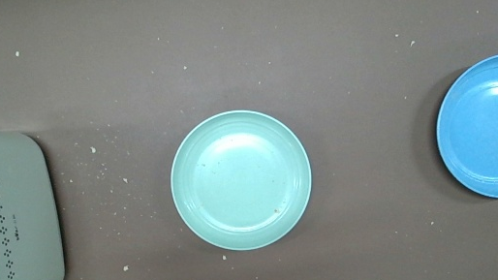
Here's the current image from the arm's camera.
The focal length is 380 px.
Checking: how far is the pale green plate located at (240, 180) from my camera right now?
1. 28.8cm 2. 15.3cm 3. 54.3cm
3. 54.3cm
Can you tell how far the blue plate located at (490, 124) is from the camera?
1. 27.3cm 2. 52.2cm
2. 52.2cm
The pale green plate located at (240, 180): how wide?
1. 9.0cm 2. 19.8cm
2. 19.8cm
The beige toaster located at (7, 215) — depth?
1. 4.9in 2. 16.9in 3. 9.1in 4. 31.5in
2. 16.9in
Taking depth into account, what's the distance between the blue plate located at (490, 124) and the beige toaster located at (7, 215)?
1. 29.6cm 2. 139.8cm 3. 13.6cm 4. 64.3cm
4. 64.3cm
